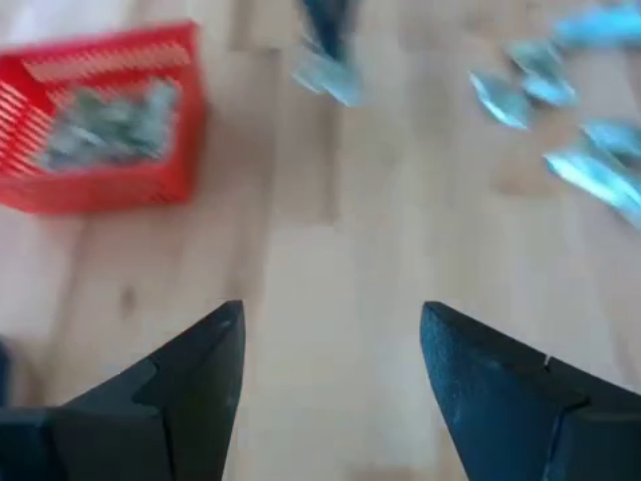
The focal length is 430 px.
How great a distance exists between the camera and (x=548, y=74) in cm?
27.2

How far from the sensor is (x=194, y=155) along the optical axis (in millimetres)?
277

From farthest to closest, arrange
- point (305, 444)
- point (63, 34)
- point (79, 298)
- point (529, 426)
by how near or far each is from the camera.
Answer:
point (63, 34) > point (79, 298) > point (305, 444) > point (529, 426)

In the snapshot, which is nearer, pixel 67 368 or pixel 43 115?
pixel 67 368

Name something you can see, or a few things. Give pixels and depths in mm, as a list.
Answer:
- scattered wrappers (610, 147): 243 mm
- basket (79, 135): 283 mm

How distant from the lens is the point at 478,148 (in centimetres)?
26.5

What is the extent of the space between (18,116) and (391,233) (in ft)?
0.89

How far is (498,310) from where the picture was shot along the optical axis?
223 millimetres

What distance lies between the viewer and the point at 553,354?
211 mm

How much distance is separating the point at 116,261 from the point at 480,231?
0.22 metres

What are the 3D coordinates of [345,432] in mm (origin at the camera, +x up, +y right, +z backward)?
(-92, 12, -207)

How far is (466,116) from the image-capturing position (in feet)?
0.91

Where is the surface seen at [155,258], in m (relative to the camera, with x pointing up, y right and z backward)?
(-0.011, -0.102, -0.262)

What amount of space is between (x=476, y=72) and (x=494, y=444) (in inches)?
10.57

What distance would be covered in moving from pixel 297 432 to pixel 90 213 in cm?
19.7

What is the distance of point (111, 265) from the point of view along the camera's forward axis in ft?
0.86

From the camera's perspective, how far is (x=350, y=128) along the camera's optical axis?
28.4 centimetres

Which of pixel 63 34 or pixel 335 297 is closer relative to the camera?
pixel 335 297
